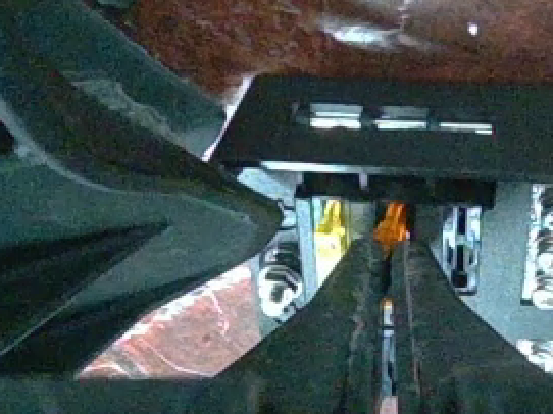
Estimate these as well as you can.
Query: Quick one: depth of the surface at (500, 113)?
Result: 14.6 centimeters
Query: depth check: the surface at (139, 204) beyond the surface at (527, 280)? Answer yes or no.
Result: no
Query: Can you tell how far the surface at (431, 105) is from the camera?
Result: 15.0 centimeters
